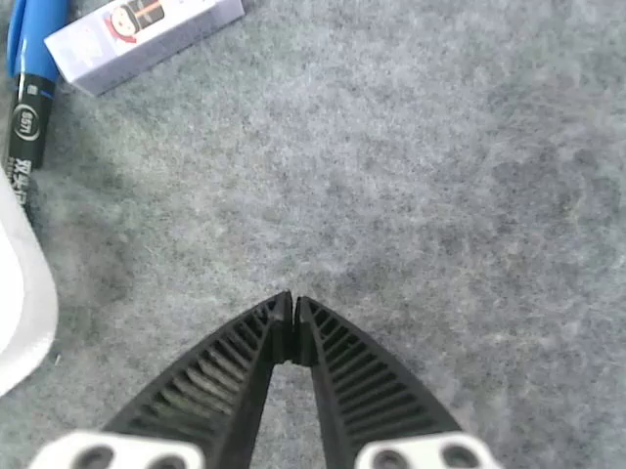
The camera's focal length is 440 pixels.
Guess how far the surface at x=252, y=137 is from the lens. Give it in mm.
148 millimeters.
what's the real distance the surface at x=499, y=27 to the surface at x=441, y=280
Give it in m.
0.088 meters.
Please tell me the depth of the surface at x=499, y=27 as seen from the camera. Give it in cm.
14.9 centimeters.
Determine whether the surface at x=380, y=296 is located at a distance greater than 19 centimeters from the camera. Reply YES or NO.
NO.
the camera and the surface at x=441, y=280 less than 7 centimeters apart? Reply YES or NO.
NO.
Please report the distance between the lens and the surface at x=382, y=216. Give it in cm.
14.2 centimeters.
